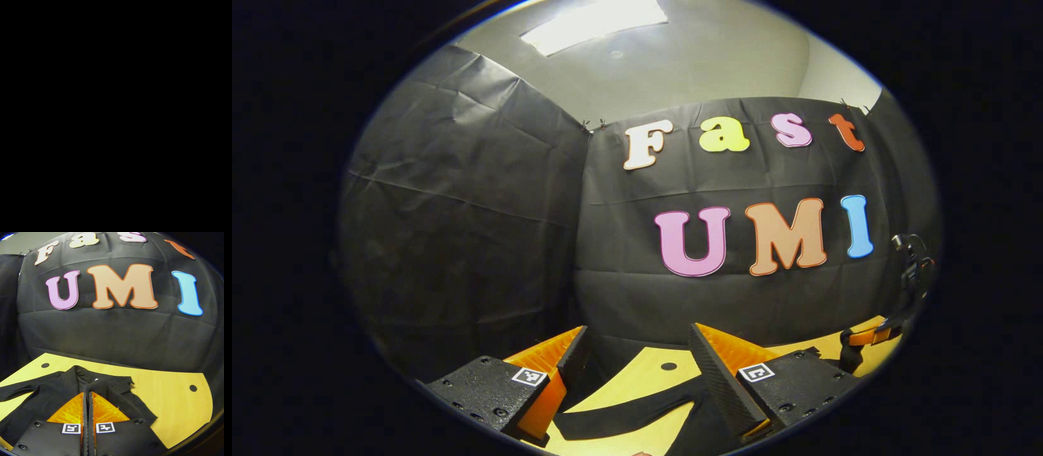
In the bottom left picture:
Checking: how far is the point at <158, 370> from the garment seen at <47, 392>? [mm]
662 millimeters.
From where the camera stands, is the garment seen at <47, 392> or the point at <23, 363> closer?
The garment seen at <47, 392>.
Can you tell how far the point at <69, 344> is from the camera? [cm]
76.2 centimeters.
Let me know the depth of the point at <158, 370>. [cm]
67.7 centimeters.
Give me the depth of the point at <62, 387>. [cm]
38.9 centimeters.
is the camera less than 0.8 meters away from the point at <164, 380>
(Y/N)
Y.
